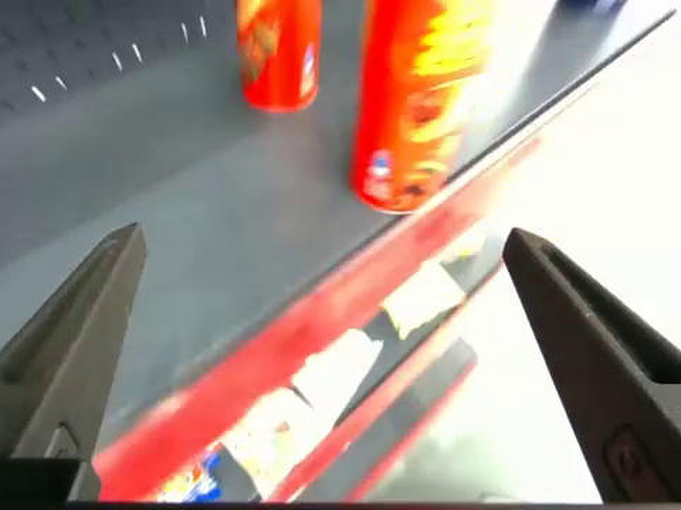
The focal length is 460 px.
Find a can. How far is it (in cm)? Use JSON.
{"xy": [280, 23], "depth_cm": 32.1}
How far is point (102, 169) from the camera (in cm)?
34.3
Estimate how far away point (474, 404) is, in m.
1.154
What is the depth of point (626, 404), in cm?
8.0
